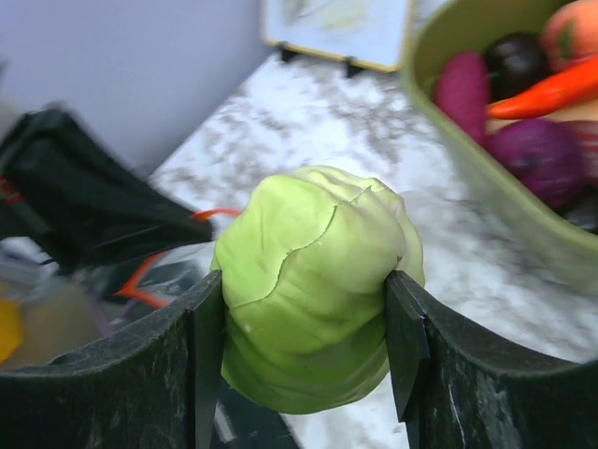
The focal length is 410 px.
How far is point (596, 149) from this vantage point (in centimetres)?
29.8

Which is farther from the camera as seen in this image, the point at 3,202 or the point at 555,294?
the point at 555,294

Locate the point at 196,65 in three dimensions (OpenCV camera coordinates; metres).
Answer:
(-0.174, -0.273, 0.708)

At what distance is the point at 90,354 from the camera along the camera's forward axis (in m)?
0.079

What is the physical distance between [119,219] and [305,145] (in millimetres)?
362

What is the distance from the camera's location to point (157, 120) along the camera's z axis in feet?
2.403

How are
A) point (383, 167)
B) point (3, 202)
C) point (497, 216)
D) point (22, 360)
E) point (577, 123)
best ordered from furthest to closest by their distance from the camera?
point (22, 360)
point (383, 167)
point (497, 216)
point (577, 123)
point (3, 202)

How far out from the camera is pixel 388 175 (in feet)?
1.643

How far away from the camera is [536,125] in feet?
0.958

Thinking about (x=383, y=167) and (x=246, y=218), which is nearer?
(x=246, y=218)

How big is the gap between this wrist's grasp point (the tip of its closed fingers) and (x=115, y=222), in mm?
180

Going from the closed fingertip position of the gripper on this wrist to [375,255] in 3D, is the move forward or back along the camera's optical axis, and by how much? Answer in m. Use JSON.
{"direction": "back", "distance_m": 0.019}

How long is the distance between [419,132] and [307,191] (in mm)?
409

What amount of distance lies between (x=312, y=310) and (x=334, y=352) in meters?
0.019

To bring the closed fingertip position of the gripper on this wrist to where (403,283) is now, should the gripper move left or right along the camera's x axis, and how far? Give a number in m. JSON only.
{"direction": "right", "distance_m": 0.028}

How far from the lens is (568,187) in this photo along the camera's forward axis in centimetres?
28.3

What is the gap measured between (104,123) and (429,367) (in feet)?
2.385

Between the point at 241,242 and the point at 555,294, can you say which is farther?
the point at 555,294

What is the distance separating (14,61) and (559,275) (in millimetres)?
720

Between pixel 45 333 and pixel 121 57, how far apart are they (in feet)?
1.543

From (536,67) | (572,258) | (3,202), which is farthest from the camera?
(536,67)

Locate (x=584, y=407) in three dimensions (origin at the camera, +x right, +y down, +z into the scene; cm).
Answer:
(2.9, 1.9, 3.9)

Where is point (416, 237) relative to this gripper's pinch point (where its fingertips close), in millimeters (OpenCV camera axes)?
(41, -15, 4)

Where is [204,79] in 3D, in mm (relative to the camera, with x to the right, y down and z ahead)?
(-167, -257, 729)

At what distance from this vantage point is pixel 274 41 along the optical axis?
0.685 meters

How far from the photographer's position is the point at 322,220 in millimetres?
128

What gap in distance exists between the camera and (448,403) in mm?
71
